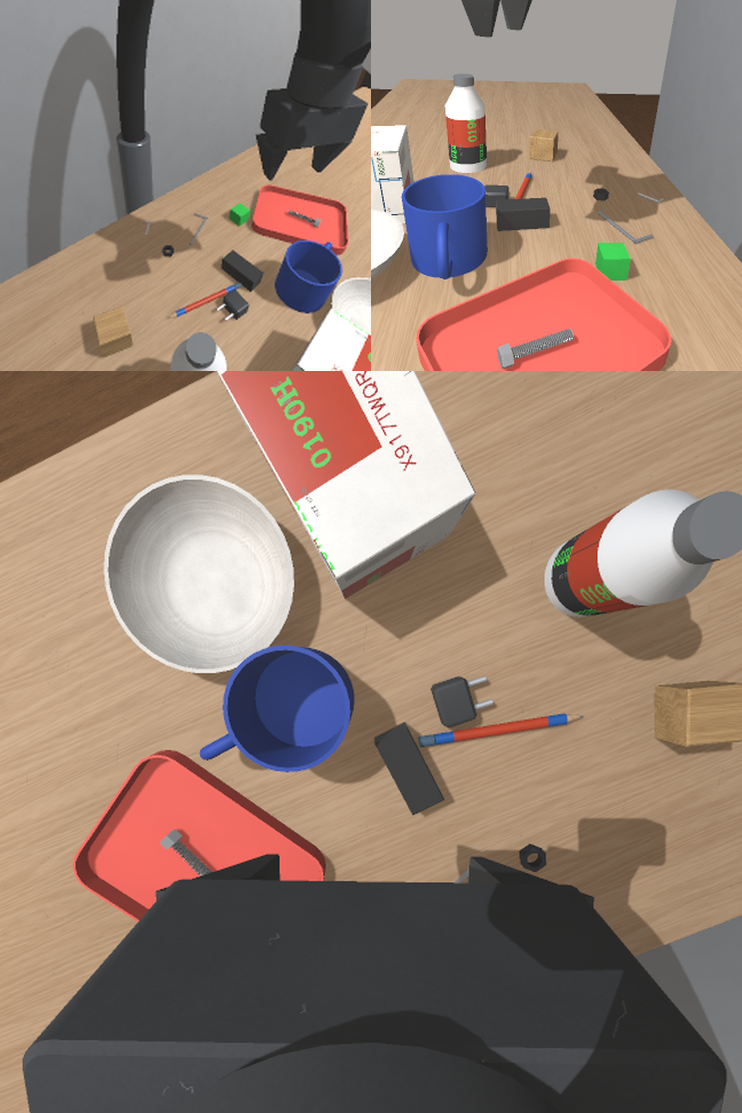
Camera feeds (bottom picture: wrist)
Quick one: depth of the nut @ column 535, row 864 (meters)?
0.401 meters
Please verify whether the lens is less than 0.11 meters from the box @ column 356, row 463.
Nope
